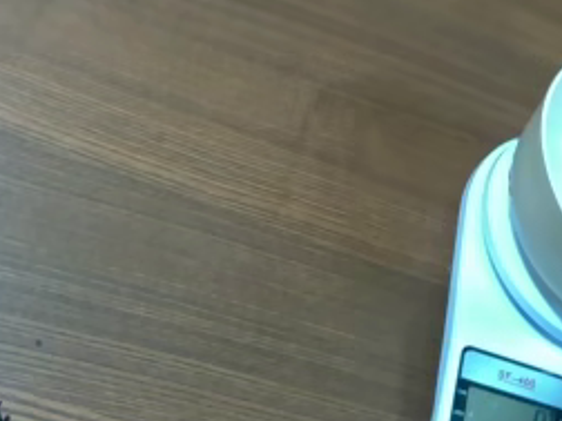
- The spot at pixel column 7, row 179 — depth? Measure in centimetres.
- ~37.0 centimetres.
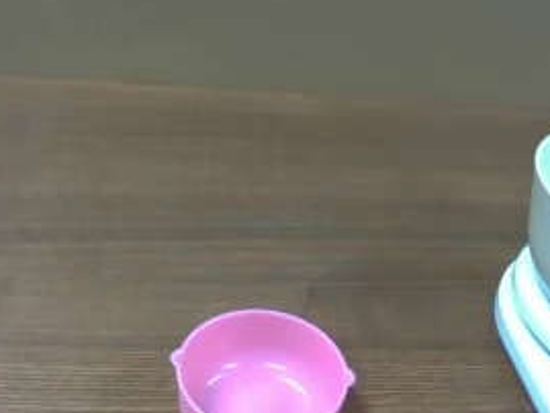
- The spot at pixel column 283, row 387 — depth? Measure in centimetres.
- ~31.9 centimetres.
